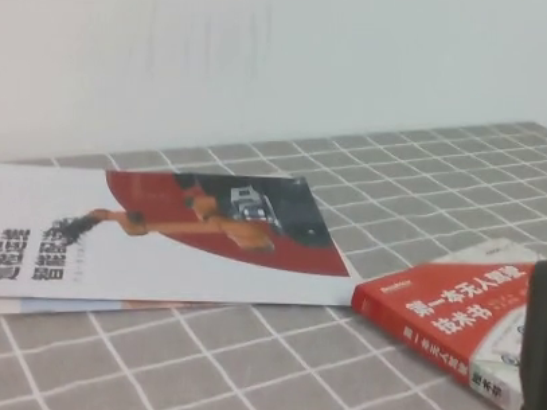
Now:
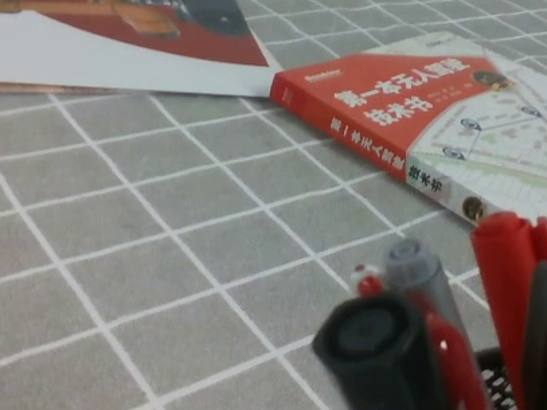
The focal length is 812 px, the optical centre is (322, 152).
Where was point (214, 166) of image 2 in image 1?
[306, 372]
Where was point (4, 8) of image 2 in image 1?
[134, 231]
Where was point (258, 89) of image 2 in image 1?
[341, 298]
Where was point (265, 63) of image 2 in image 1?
[346, 273]
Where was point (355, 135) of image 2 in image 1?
[424, 342]
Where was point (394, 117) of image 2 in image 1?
[458, 325]
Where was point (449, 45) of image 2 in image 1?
[507, 252]
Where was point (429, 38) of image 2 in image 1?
[488, 245]
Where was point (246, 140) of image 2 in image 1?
[332, 347]
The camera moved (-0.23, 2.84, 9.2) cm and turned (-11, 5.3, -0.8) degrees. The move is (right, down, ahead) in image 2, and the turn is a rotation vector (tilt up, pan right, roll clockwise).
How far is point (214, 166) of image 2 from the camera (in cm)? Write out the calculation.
Match in image 1: (306, 372)
Lens distortion: small
Without the rotation = (306, 372) rotated by (11, -5.3, 0.8) degrees = (230, 211)
Disparity in y = 211 - 166 = 45 px
Pixels from centre = 211 - 152 = 59 px
Depth = (focal length * move down - pixels from centre * move ahead) / disparity = (812 * 2.84 - 59 * 9.2) / 45 = (2306.08 - 542.8) / 45 = 1763.28 / 45 = 39.2 cm
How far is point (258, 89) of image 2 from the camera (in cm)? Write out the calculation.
Match in image 1: (341, 298)
Lens distortion: small
Without the rotation = (341, 298) rotated by (11, -5.3, 0.8) degrees = (265, 140)
Disparity in y = 140 - 89 = 51 px
Pixels from centre = 140 - 152 = -12 px
Depth = (focal length * move down - pixels from centre * move ahead) / disparity = (812 * 2.84 - (-12) * 9.2) / 51 = (2306.08 - (-110.4)) / 51 = 2416.48 / 51 = 47.4 cm
